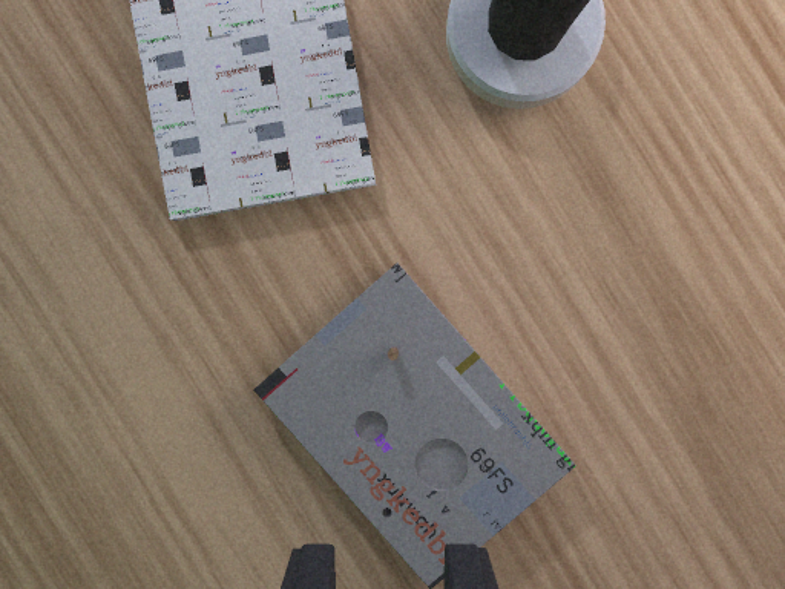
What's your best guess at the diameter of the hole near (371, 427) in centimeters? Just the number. 2.0
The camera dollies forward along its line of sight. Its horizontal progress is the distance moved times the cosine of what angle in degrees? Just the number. 87
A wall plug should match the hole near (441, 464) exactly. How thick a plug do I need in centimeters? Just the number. 3.1
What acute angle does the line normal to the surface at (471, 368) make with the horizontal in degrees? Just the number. 90
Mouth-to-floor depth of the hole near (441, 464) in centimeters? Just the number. 0.3
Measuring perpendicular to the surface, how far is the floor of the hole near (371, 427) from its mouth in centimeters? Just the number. 0.4
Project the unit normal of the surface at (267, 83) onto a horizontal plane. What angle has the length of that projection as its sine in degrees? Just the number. 0
